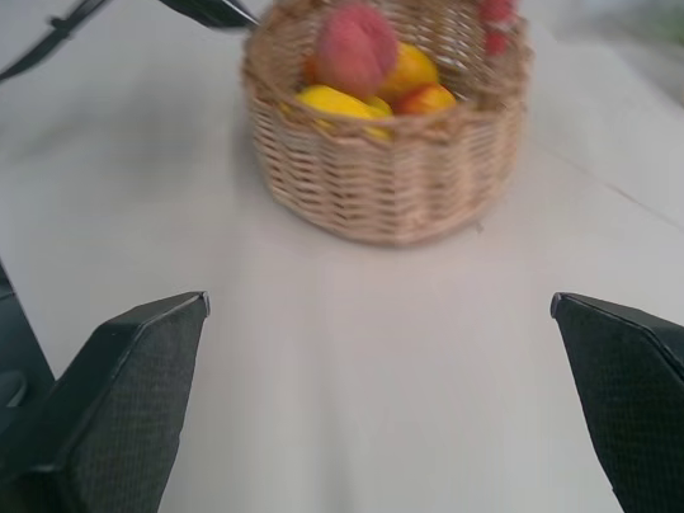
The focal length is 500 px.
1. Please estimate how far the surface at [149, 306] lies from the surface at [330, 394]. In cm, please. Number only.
20.1
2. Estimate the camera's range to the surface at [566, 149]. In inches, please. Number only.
15.7
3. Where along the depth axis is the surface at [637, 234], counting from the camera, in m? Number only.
0.342
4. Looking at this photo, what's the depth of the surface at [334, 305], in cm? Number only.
30.9
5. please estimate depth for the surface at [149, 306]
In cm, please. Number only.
8.8
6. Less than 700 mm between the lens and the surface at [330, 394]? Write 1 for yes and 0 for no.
1
